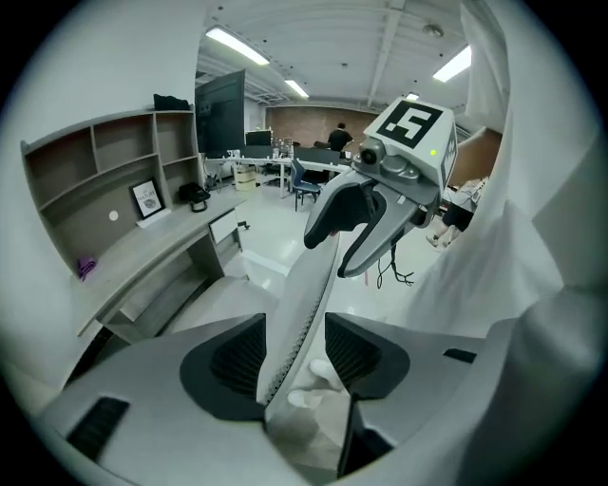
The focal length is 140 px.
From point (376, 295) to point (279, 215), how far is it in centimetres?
176.8

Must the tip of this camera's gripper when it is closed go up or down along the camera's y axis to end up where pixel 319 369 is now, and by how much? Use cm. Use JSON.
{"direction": "down", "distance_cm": 69.8}

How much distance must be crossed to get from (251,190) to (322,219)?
3595 millimetres

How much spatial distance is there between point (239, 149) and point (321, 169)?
152.8 centimetres

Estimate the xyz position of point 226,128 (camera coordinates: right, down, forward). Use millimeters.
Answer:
(-660, -1002, 969)

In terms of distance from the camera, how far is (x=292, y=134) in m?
4.680

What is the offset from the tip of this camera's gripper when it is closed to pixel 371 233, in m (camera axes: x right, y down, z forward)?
(0.055, -0.062, 0.011)

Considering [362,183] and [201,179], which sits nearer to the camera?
[362,183]

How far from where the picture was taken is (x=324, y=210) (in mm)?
155

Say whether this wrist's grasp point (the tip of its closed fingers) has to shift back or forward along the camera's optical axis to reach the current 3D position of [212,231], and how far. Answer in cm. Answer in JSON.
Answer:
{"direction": "forward", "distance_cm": 57.0}

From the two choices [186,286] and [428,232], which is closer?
[186,286]

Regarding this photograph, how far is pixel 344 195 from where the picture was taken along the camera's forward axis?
16.0 centimetres

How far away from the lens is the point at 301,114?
418.0cm

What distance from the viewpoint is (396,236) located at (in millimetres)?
126

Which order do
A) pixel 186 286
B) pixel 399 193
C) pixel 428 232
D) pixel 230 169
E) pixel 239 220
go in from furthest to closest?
pixel 230 169 → pixel 428 232 → pixel 239 220 → pixel 186 286 → pixel 399 193

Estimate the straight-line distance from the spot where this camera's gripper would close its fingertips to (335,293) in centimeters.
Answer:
115.4

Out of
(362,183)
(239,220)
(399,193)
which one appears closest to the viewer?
(399,193)

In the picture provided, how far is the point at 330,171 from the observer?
93.54 inches

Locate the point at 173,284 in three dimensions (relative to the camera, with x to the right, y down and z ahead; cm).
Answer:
(-86.1, 27.8, 74.8)

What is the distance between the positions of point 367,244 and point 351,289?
1.212 metres

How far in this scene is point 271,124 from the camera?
4623 millimetres

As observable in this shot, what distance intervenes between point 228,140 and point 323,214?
4.664ft

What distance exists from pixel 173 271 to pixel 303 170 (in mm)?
2295

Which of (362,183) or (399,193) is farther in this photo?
(362,183)

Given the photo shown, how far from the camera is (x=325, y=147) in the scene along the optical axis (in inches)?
106.58

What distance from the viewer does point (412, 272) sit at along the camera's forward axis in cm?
146.1

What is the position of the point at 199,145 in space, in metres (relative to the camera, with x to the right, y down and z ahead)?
(-1.054, -0.996, 1.108)
